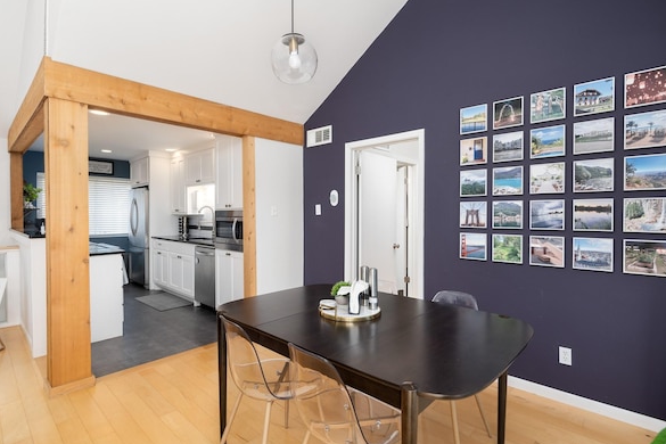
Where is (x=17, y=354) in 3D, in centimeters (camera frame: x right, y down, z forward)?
(-290, 122, 318)

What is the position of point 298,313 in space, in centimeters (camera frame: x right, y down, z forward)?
(-18, 49, 189)

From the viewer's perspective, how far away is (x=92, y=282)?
3.46 m

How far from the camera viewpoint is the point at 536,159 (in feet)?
8.32

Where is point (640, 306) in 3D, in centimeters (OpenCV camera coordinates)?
(187, 52, 219)

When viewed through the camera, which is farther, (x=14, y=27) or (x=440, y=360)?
(x=14, y=27)

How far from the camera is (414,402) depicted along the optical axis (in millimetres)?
1090

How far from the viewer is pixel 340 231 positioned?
12.5ft

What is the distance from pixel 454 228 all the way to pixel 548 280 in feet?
2.48

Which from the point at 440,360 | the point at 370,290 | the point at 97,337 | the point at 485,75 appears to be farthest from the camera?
the point at 97,337

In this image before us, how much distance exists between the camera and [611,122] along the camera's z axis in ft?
7.37

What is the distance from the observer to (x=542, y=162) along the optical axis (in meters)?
2.51

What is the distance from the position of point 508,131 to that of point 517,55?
555 mm

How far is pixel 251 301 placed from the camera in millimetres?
2156

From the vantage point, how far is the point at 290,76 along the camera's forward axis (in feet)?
6.75

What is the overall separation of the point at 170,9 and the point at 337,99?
1.83m

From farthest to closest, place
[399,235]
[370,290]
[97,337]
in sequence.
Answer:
[399,235], [97,337], [370,290]

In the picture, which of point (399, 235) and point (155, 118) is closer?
point (155, 118)

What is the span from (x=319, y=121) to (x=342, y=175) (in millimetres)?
748

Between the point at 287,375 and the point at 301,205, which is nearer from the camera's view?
the point at 287,375

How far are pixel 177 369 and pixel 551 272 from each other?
9.79ft

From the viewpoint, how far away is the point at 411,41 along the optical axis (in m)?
3.20

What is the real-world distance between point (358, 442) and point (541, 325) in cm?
186
